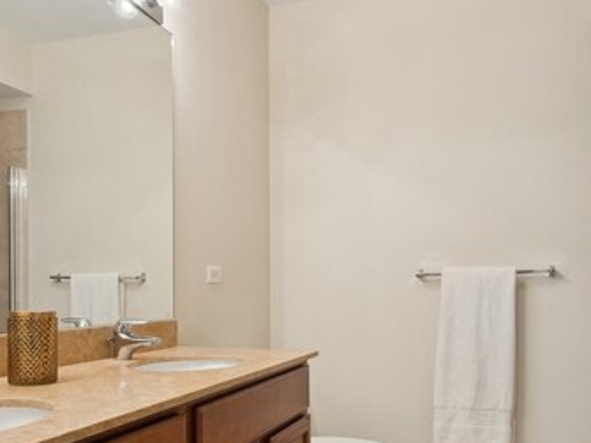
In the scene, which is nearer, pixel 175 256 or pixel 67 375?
pixel 67 375

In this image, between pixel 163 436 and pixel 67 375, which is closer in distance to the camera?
pixel 163 436

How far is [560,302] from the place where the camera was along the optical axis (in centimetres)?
254

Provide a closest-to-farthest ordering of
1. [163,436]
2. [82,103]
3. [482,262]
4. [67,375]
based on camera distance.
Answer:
[163,436]
[67,375]
[82,103]
[482,262]

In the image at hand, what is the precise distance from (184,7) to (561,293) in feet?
6.29

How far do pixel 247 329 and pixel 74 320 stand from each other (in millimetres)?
1120

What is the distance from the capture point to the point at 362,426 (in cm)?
276

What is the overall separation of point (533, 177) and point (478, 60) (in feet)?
1.90

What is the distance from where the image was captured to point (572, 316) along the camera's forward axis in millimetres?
2511

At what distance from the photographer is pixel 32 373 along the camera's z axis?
50.6 inches

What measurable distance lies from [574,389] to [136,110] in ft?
6.78

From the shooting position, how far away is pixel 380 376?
275cm

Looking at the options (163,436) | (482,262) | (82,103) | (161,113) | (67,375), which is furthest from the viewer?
(482,262)

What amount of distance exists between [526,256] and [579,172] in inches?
16.2

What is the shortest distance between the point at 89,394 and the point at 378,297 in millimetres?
1819

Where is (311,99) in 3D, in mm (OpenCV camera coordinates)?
(78, -585, 3008)

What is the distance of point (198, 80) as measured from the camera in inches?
95.7

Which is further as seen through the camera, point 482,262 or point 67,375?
point 482,262

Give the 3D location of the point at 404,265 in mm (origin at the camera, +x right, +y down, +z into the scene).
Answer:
(505, 208, 2768)

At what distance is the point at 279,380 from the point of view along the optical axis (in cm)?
168

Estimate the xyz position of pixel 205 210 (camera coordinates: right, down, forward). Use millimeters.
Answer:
(-360, -37, 2423)

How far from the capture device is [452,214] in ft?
8.91

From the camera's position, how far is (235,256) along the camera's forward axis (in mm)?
2650
